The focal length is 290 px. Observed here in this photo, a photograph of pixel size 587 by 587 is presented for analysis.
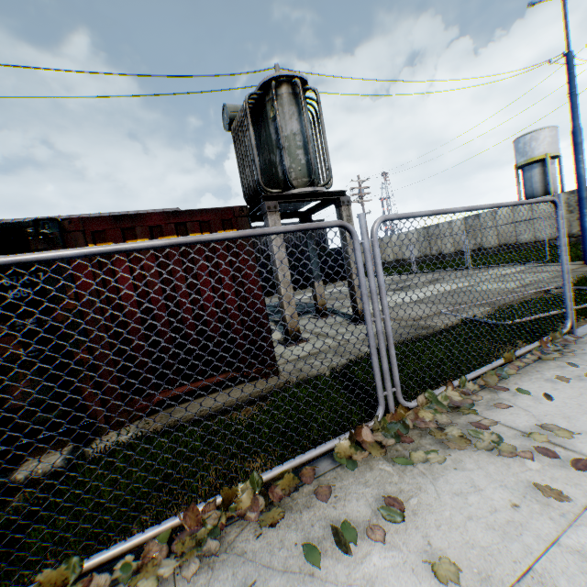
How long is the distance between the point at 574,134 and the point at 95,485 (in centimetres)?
1670

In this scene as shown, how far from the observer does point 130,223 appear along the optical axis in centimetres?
425

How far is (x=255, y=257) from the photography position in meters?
5.04

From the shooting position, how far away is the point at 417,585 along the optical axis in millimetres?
1598

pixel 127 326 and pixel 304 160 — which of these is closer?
pixel 127 326

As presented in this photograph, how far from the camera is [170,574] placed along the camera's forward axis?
191 centimetres

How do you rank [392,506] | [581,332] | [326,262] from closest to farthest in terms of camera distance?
[392,506], [581,332], [326,262]

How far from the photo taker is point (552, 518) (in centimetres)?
183

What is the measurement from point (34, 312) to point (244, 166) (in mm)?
6203

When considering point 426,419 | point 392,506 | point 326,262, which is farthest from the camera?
point 326,262

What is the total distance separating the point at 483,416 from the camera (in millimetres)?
2977

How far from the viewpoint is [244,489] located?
7.61 feet

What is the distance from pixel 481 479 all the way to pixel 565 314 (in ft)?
12.4

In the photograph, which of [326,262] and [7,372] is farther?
[326,262]

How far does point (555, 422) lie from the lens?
2.71m

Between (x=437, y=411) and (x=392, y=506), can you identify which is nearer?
(x=392, y=506)

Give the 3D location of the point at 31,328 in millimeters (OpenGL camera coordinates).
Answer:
(-3377, -455, -3785)

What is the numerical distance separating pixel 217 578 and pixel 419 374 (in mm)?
3346

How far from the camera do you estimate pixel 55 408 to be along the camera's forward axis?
12.8 feet

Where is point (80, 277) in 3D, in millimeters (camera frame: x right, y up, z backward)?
(-2896, 218, -3986)

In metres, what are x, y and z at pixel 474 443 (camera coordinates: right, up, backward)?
(1.55, -1.28, -2.51)

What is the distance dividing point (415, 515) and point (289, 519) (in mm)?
897

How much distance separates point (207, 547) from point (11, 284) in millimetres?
3881
